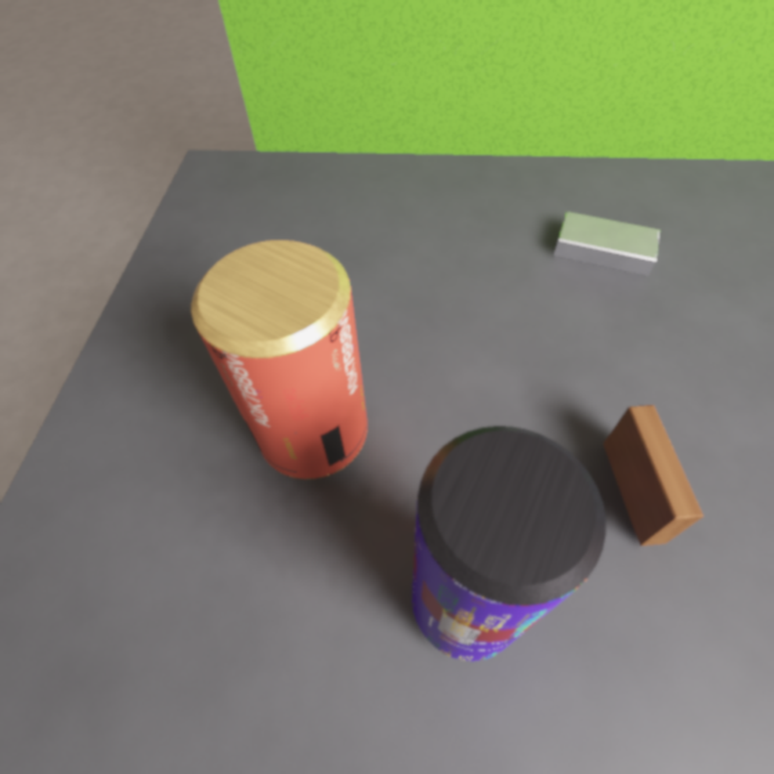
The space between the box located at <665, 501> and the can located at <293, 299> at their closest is 13.9 centimetres.
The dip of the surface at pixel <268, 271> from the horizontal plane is 0°.
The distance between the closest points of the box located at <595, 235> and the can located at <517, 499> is 23.8 centimetres.
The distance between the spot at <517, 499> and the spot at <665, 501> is 13.5 centimetres.
